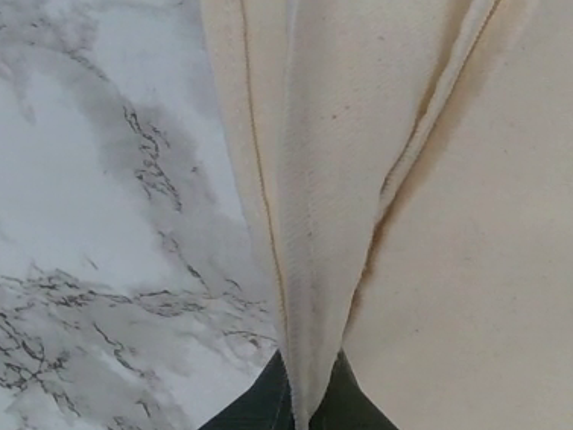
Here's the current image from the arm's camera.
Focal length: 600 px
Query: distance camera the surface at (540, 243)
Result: 198 millimeters.
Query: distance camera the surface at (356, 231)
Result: 202 millimeters.
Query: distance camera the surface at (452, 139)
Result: 200 millimeters.
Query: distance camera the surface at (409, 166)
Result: 204 millimeters.
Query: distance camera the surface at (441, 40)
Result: 193 millimeters.
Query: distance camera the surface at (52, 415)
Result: 261 millimeters.
